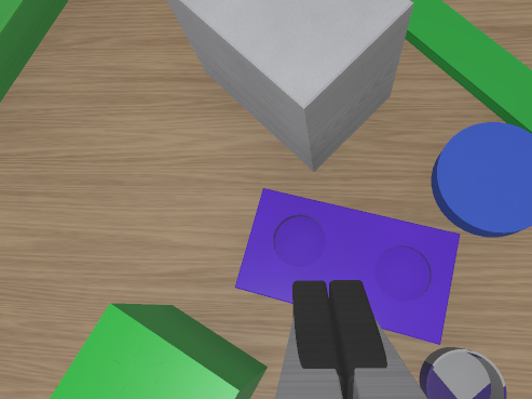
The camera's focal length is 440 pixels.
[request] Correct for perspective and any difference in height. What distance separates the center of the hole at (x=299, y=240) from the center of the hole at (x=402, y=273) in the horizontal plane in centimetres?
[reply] approx. 5.0 cm
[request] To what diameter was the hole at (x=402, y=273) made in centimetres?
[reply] approx. 2.6 cm
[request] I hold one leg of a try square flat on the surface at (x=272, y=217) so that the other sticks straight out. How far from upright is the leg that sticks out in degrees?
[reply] approx. 0°
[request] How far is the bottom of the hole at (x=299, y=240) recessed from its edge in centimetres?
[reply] approx. 0.5 cm
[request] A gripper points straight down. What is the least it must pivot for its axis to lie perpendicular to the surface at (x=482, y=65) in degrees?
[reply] approx. 0°
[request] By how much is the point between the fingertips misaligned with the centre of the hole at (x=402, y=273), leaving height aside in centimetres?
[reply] approx. 3.7 cm
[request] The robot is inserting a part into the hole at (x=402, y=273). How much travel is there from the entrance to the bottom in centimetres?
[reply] approx. 0.3 cm
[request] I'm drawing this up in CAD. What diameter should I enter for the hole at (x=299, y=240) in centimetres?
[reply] approx. 2.6 cm
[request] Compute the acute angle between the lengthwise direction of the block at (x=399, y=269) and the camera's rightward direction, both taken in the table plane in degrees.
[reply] approx. 16°
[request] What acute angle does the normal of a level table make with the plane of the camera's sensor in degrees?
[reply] approx. 73°
